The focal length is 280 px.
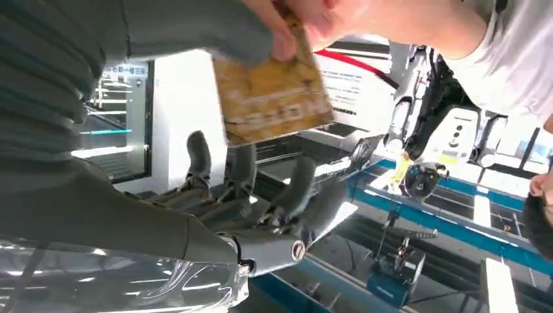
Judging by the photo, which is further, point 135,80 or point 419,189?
point 135,80

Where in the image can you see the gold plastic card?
(270,98)

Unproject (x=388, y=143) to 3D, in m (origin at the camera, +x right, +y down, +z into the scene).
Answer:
(0.679, -0.089, 1.703)

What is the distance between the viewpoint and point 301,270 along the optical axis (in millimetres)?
2352

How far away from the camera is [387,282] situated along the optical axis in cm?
185.2

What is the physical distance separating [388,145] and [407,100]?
28.2 cm

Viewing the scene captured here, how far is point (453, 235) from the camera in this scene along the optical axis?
11.266ft

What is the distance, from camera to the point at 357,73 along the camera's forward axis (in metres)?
6.597

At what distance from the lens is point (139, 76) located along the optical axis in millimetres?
3175

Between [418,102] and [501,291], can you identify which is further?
[501,291]

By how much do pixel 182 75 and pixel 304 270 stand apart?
92.84 inches

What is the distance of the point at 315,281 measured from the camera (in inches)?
89.22

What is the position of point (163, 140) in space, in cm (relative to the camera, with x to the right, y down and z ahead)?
(-129.9, -20.7, 323.1)

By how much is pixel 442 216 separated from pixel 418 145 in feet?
7.795

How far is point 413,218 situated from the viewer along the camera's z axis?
3.629 metres

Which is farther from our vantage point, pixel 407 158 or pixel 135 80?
pixel 135 80

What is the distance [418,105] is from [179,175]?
105.70 inches

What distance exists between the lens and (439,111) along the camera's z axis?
1.606 metres
